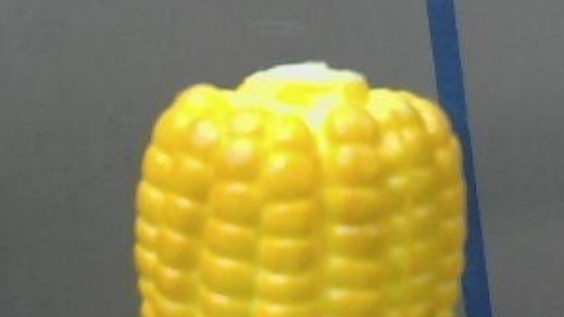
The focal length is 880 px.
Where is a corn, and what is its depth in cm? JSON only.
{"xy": [302, 193], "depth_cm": 11.4}
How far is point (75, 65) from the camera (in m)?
0.28
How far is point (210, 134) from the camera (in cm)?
12.0
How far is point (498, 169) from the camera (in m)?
0.30
